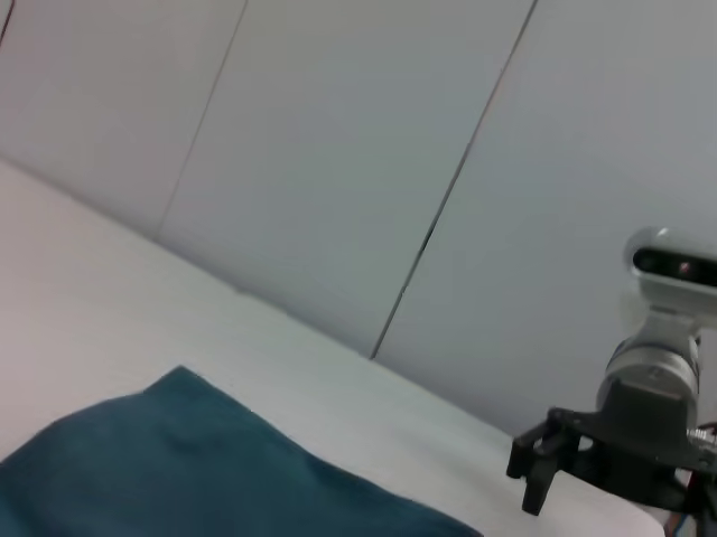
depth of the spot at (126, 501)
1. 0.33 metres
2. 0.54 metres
1
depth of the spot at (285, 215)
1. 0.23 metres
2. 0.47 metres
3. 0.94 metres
3
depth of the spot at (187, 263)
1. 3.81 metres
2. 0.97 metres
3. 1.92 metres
2
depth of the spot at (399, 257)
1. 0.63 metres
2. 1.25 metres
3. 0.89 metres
3
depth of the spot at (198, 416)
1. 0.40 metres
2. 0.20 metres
1
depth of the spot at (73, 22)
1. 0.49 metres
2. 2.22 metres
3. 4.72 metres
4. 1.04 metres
4
